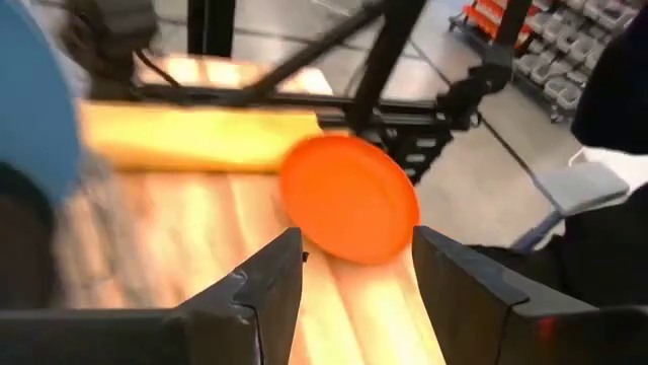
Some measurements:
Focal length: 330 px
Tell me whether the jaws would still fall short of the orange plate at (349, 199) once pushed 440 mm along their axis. Nope.
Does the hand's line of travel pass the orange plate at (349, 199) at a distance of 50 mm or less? Nope.
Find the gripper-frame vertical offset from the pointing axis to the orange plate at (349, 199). 109 mm down.
